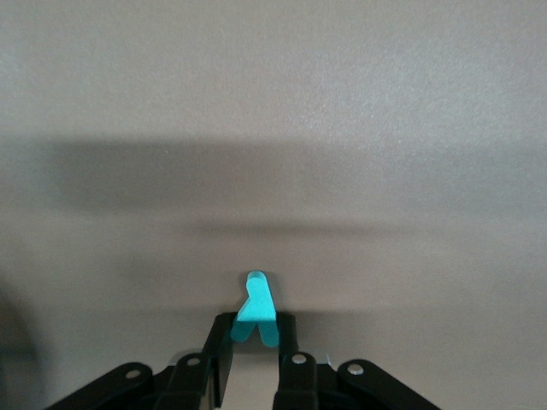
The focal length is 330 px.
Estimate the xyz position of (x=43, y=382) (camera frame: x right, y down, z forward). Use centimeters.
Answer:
(-11.4, 8.5, 16.1)

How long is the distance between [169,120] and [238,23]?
47mm

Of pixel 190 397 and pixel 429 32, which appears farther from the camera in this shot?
pixel 429 32

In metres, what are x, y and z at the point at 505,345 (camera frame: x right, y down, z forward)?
(0.112, 0.067, 0.161)

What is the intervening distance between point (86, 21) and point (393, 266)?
0.164 metres

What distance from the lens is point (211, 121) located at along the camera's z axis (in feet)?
0.449

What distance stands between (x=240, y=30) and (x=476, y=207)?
12.6 cm

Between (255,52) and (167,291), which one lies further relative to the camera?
(167,291)

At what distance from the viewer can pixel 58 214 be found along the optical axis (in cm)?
14.4

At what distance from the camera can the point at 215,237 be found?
147mm

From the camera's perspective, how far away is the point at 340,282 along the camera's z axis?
0.153 metres

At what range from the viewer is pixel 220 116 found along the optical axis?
0.137 m

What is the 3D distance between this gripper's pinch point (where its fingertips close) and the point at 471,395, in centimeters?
11.4

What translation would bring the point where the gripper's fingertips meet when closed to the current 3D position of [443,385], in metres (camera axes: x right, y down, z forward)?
(0.094, 0.027, 0.001)

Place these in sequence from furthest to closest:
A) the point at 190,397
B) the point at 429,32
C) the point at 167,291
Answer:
the point at 167,291 > the point at 429,32 > the point at 190,397

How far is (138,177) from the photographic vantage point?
0.464 ft

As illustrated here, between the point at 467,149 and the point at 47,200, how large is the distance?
0.183 metres

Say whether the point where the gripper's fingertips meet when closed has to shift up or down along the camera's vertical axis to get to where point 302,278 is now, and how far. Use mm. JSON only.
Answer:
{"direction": "up", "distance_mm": 30}

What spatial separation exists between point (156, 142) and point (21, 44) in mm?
63

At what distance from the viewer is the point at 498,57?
0.133 m

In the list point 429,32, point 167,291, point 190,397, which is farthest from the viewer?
point 167,291

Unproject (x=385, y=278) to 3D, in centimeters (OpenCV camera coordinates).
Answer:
(5.0, 3.2, 15.2)

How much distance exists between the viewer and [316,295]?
15.4 centimetres

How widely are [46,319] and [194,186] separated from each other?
0.316 feet

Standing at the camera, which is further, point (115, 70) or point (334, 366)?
point (334, 366)

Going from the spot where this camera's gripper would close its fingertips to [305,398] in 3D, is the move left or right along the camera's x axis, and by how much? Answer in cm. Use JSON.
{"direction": "right", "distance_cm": 1.8}

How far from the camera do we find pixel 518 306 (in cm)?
15.7
